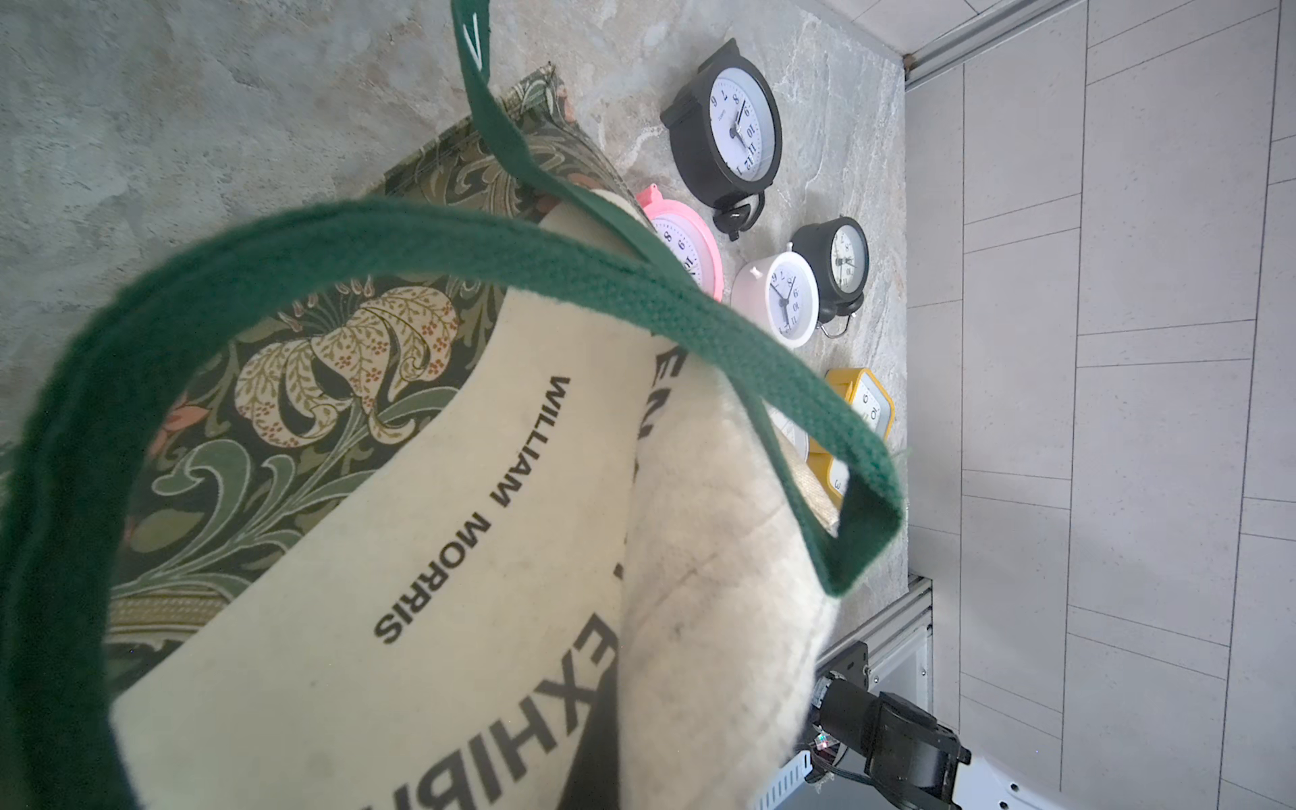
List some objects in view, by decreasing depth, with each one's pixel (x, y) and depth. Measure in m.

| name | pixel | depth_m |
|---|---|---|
| black alarm clock | [836, 250] | 0.478 |
| white alarm clock | [779, 293] | 0.458 |
| black alarm clock | [723, 127] | 0.402 |

